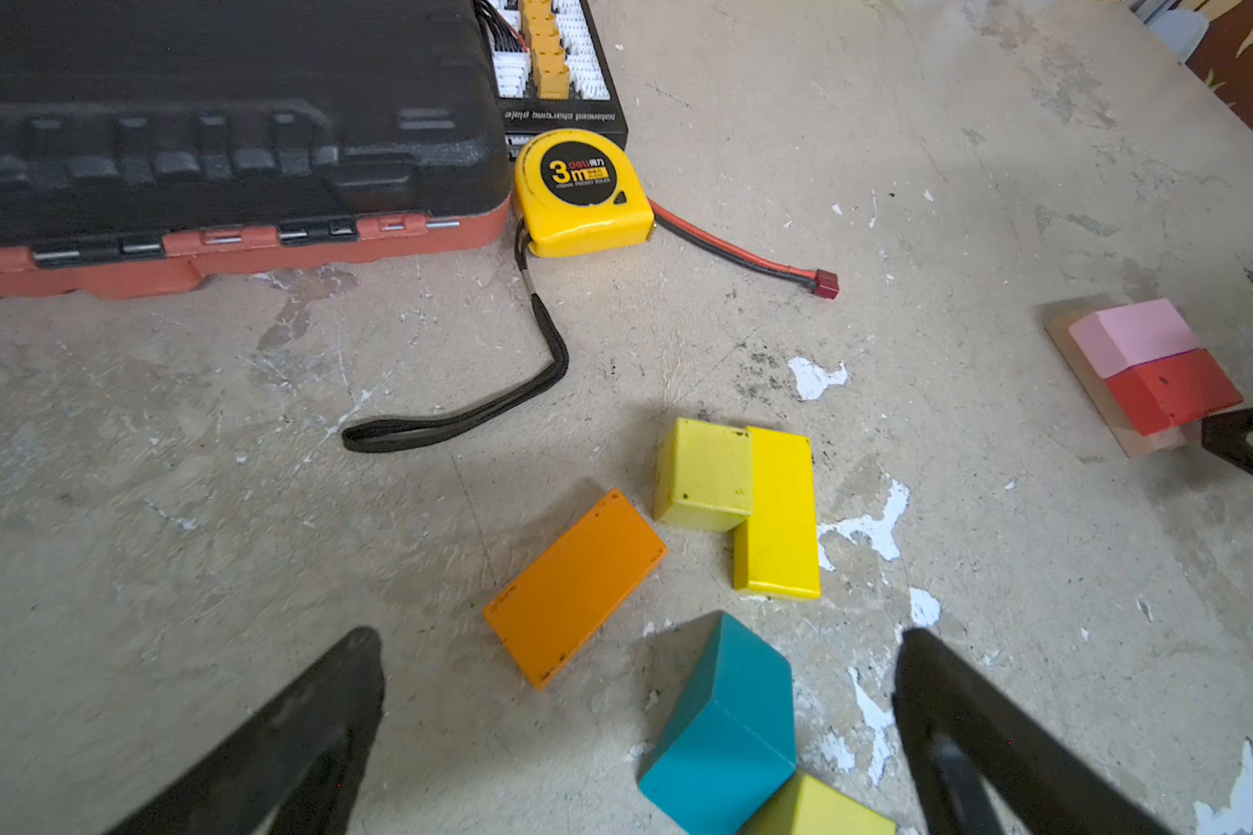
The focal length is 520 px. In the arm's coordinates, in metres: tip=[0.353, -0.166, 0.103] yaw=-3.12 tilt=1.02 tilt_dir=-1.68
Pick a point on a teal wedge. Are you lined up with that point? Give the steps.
Teal wedge: at (728, 717)
Where the gripper would land if lowered straight down: (578, 683)
Gap right in the image ~ 0.041 m
Gap up in the image ~ -0.010 m
Image right, in the arm's axes = (cos(yaw), sin(yaw)) = (cos(-3.12), sin(-3.12)) = (-1.000, -0.022)
Image up, in the arm's axes = (-sin(yaw), cos(yaw)) = (0.022, -1.000)
Move = gap right * image right + gap up * image up = 0.041 * (-1.000, -0.022) + (-0.010) * (0.022, -1.000) = (-0.041, 0.009) m
New position = tip + move = (0.353, -0.166) + (-0.041, 0.009) = (0.312, -0.157) m
Distance to move = sqrt((-0.041)**2 + 0.009**2) = 0.042 m
Lined up (within 0.02 m)? 0.042 >= 0.02, so no
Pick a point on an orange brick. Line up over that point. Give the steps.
Orange brick: at (574, 586)
Where the gripper would land if lowered straight down: (578, 683)
Gap right in the image ~ -0.003 m
Gap up in the image ~ 0.025 m
Image right, in the arm's axes = (cos(yaw), sin(yaw)) = (cos(-3.12), sin(-3.12)) = (-1.000, -0.022)
Image up, in the arm's axes = (-sin(yaw), cos(yaw)) = (0.022, -1.000)
Move = gap right * image right + gap up * image up = -0.003 * (-1.000, -0.022) + 0.025 * (0.022, -1.000) = (0.004, -0.025) m
New position = tip + move = (0.353, -0.166) + (0.004, -0.025) = (0.357, -0.191) m
Distance to move = sqrt(0.004**2 + (-0.025)**2) = 0.025 m
Already lined up (within 0.02 m)? 0.025 >= 0.02, so no
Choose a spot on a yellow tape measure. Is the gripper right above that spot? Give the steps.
Yellow tape measure: at (582, 194)
Where the gripper would land if lowered straight down: (578, 683)
Gap right in the image ~ -0.010 m
Gap up in the image ~ 0.175 m
Image right, in the arm's axes = (cos(yaw), sin(yaw)) = (cos(-3.12), sin(-3.12)) = (-1.000, -0.022)
Image up, in the arm's axes = (-sin(yaw), cos(yaw)) = (0.022, -1.000)
Move = gap right * image right + gap up * image up = -0.010 * (-1.000, -0.022) + 0.175 * (0.022, -1.000) = (0.014, -0.175) m
New position = tip + move = (0.353, -0.166) + (0.014, -0.175) = (0.367, -0.341) m
Distance to move = sqrt(0.014**2 + (-0.175)**2) = 0.176 m
Lined up (within 0.02 m)? 0.176 >= 0.02, so no
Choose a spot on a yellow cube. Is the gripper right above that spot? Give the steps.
Yellow cube: at (701, 474)
Where the gripper would land if lowered straight down: (578, 683)
Gap right in the image ~ 0.037 m
Gap up in the image ~ 0.057 m
Image right, in the arm's axes = (cos(yaw), sin(yaw)) = (cos(-3.12), sin(-3.12)) = (-1.000, -0.022)
Image up, in the arm's axes = (-sin(yaw), cos(yaw)) = (0.022, -1.000)
Move = gap right * image right + gap up * image up = 0.037 * (-1.000, -0.022) + 0.057 * (0.022, -1.000) = (-0.036, -0.058) m
New position = tip + move = (0.353, -0.166) + (-0.036, -0.058) = (0.317, -0.224) m
Distance to move = sqrt((-0.036)**2 + (-0.058)**2) = 0.068 m
Lined up (within 0.02 m)? 0.068 >= 0.02, so no
